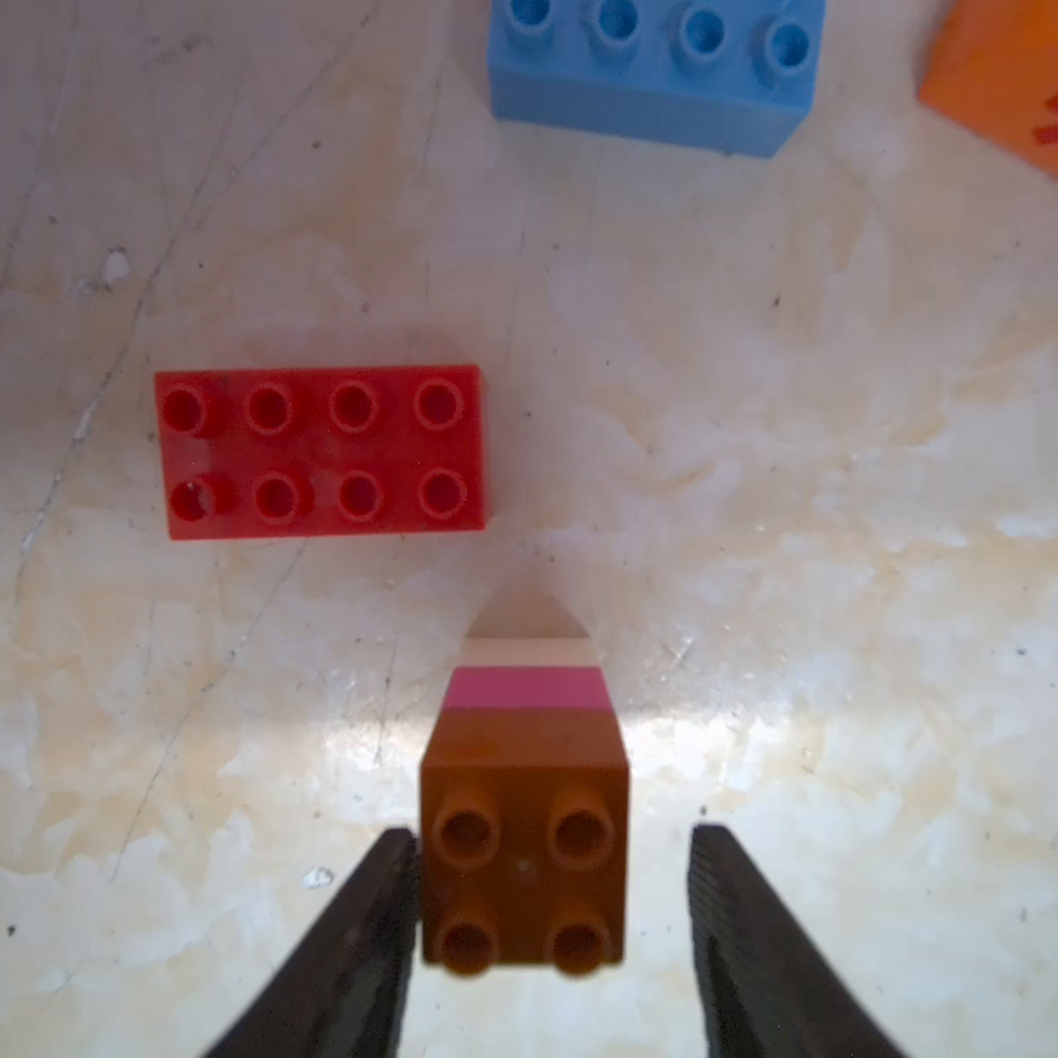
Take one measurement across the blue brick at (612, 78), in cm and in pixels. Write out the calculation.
Real size ≈ 6.3 cm
Edges: (489, 78), (815, 78)
Size in the image = 815 − 489 = 326 px
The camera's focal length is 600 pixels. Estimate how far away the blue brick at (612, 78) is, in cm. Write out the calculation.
Distance = focal length × real size ÷ size in the image = 600 × 6.3 ÷ 326 = 11.6 cm
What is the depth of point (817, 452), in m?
0.14
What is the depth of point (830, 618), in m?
0.15
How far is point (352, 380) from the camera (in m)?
0.11
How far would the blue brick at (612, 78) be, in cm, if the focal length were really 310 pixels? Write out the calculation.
Distance = focal length × real size ÷ size in the image = 310 × 6.3 ÷ 326 = 6.0 cm
